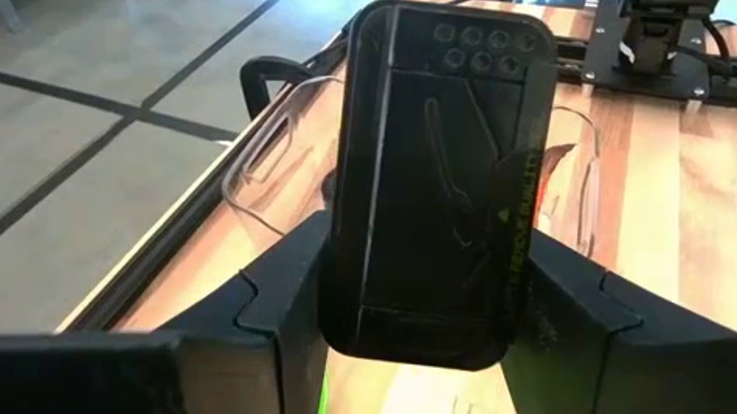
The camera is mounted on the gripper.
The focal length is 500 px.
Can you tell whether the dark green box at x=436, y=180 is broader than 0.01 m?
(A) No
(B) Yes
(B) Yes
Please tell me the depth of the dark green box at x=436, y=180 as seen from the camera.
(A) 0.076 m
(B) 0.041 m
(A) 0.076 m
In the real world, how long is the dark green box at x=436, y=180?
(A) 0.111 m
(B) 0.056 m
(B) 0.056 m
